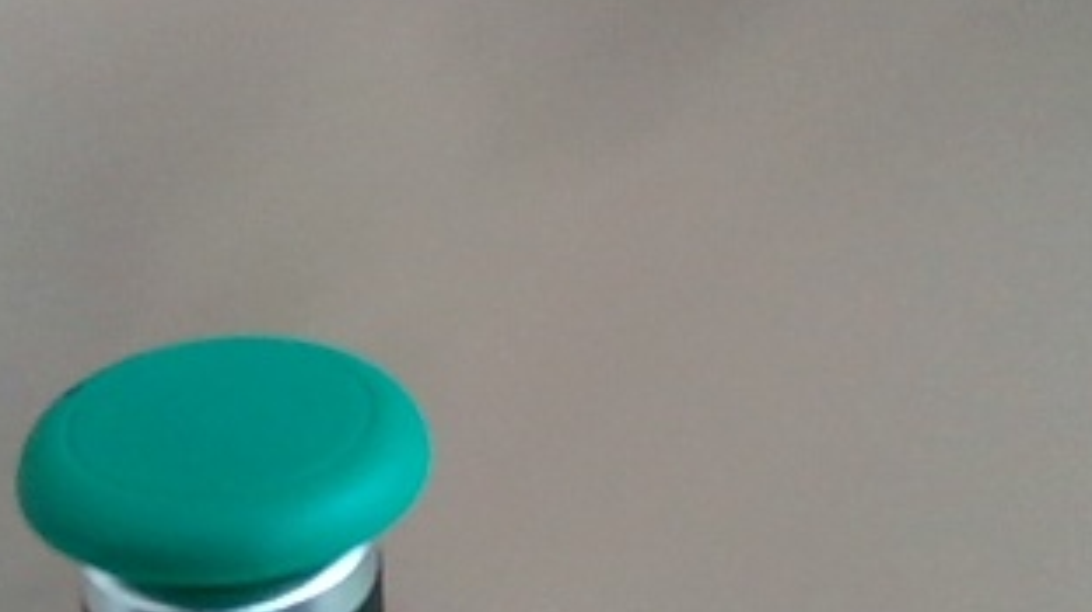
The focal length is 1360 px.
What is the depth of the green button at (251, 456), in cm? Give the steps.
True span ~ 3.7 cm
Edge pixels: (34, 522), (416, 407)
Span in pixels = sqrt((416 - 34)**2 + (522 - 407)**2) = 399 px
Distance from the camera = focal length * true span / span in pixels = 1360 * 3.7 / 399 = 12.6 cm
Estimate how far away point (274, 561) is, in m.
0.118
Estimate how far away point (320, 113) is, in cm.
29.7
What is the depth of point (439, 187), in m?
0.307
